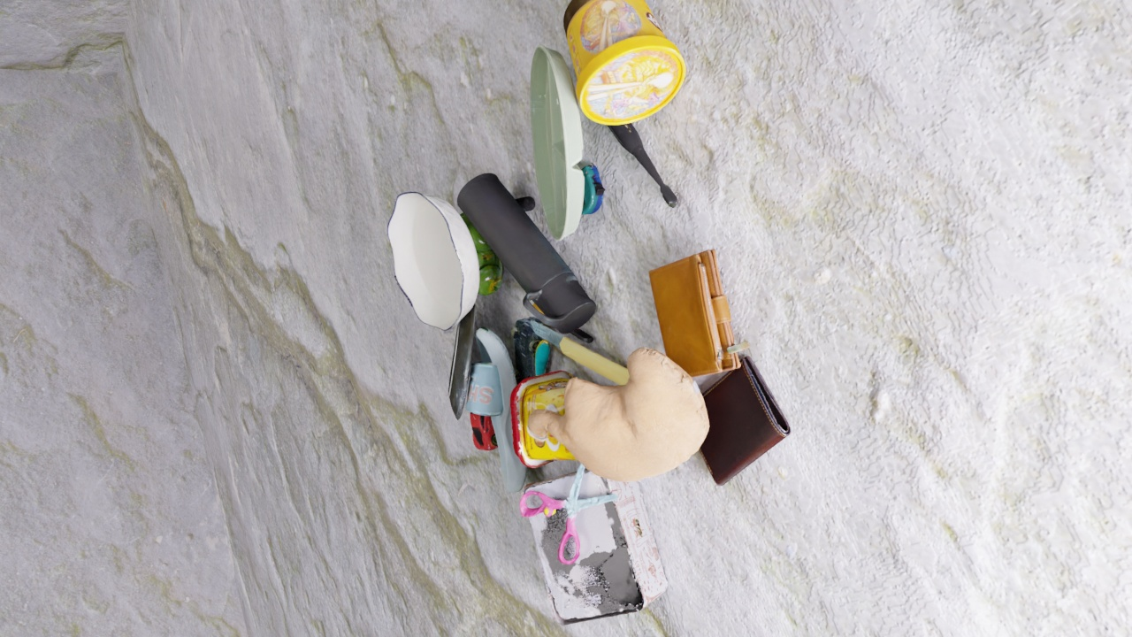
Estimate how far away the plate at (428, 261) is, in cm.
117.9
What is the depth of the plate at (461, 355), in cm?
121.7
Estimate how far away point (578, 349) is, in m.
1.022
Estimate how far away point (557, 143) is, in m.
0.962
